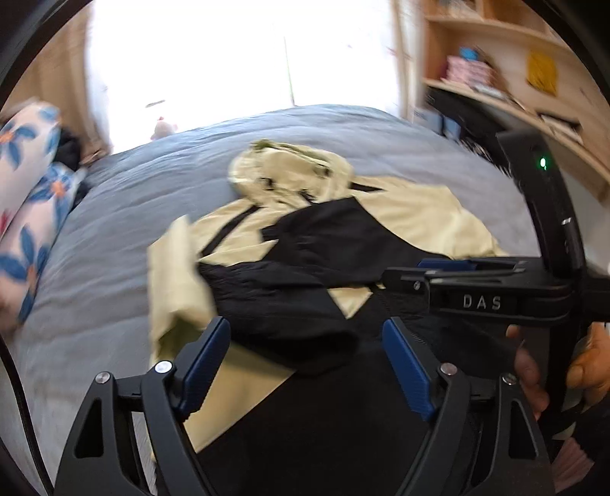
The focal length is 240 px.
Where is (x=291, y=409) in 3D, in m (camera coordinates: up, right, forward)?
(-0.127, -0.011, 0.168)

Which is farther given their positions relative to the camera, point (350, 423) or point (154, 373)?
point (350, 423)

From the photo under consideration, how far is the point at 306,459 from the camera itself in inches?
5.27

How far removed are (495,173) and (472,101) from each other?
57.1cm

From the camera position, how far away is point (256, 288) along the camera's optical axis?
0.21m

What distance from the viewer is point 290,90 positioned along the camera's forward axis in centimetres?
99.9

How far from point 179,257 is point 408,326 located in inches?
9.63

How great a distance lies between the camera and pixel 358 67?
98.9cm

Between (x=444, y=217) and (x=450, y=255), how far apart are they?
0.11 m

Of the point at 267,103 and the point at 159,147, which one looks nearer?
the point at 159,147

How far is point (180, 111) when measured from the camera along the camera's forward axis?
3.068 feet

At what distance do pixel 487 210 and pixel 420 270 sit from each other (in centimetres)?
44.5

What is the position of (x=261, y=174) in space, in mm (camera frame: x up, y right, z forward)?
(166, -83, 441)

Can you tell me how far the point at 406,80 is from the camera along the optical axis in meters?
1.00

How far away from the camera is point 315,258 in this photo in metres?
0.30

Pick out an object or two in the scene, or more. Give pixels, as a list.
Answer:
- green light [543,163]

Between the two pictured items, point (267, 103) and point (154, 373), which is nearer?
point (154, 373)

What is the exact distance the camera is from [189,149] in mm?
674
